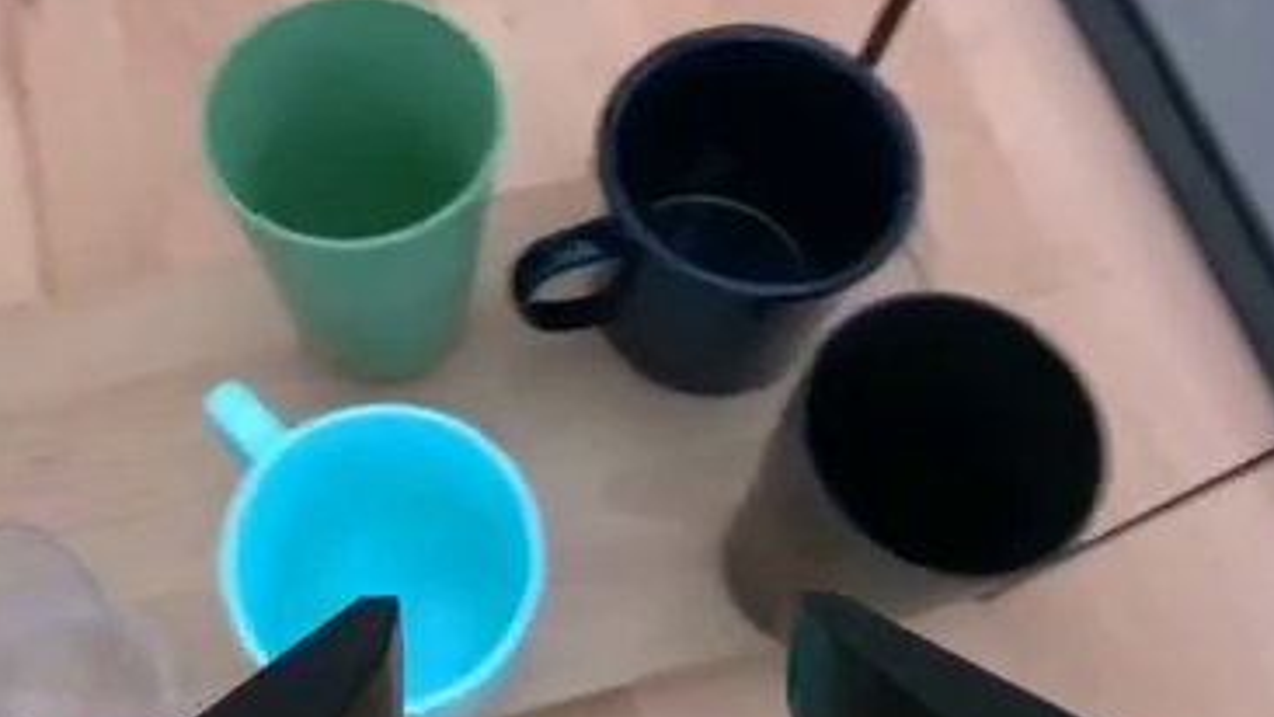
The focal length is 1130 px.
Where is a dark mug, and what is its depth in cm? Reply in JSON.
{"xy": [753, 134], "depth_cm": 40.0}
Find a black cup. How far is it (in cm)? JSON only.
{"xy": [934, 471], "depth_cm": 33.8}
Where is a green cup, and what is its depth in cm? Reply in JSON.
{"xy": [353, 116], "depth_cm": 36.1}
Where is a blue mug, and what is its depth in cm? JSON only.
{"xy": [384, 499], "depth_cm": 35.3}
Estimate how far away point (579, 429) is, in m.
0.41
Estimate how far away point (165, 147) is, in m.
0.50
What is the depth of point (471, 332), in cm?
42.4
